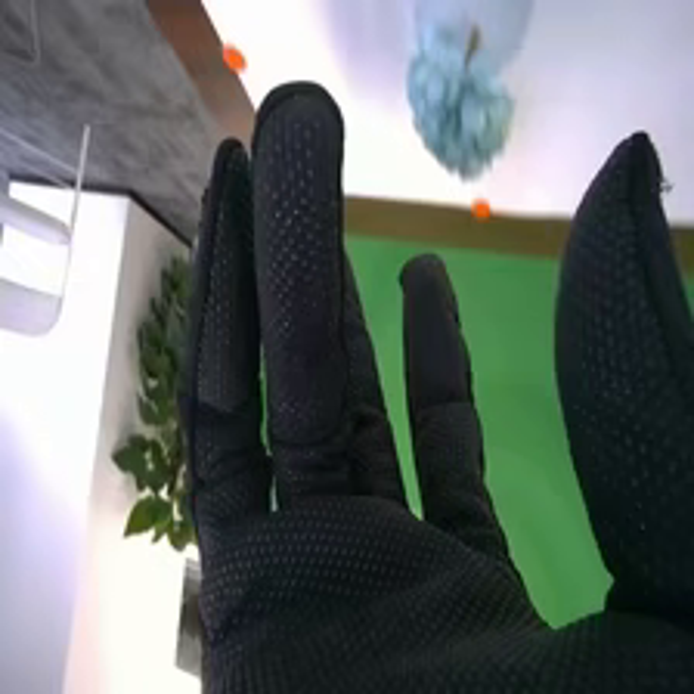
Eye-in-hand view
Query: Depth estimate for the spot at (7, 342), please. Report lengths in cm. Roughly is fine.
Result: ~251 cm
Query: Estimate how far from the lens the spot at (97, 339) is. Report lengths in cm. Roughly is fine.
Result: ~249 cm
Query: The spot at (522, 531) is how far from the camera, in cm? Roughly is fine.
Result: ~104 cm
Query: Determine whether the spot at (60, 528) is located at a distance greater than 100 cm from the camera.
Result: yes
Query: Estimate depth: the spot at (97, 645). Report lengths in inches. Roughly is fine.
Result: ~98 in
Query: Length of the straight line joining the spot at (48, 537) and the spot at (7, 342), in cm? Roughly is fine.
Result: ~87 cm
